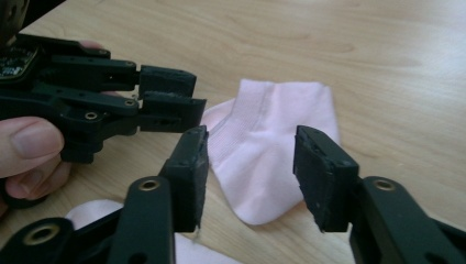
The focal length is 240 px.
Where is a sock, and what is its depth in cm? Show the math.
Position in the image: (251, 123)
Edge pixels: (262, 81), (285, 210)
Size in pixels = √((285 - 262)² + (210 - 81)²) = 131 px
True size ≈ 8.6 cm
Distance = focal length × true size / size in pixels = 240 × 8.6 / 131 = 15.8 cm
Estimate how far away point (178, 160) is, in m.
0.07
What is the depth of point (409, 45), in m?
0.20
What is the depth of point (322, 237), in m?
0.13
